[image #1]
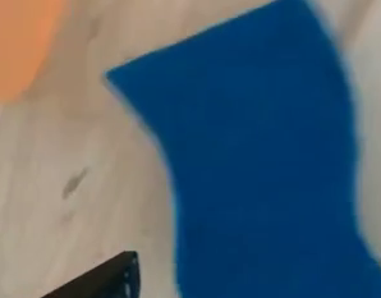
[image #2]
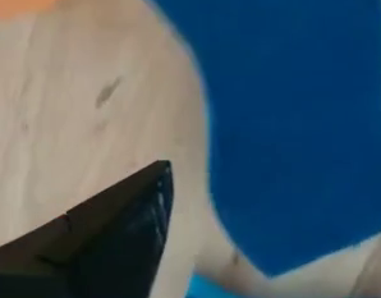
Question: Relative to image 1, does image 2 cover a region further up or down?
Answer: Down

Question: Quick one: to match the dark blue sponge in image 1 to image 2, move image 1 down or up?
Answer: Up

